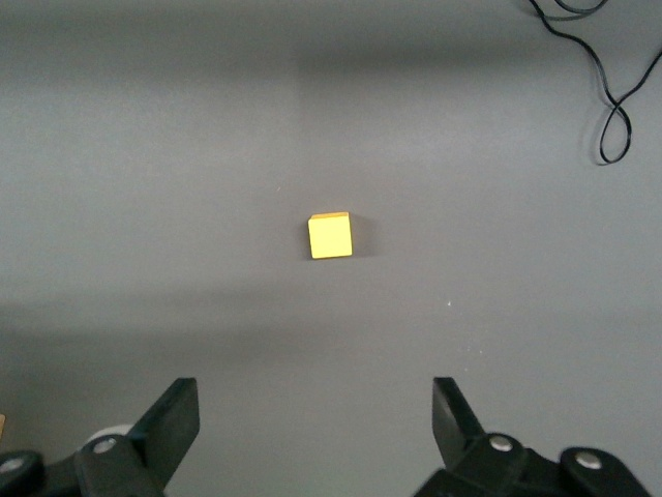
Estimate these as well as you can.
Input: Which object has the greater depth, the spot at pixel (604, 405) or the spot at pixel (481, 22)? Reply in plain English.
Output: The spot at pixel (604, 405) sits farther back.
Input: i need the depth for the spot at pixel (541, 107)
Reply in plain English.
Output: Close to 511 mm.
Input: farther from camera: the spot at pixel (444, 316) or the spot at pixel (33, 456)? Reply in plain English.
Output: The spot at pixel (444, 316) sits farther back.
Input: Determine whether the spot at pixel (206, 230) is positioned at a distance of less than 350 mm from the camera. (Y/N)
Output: N
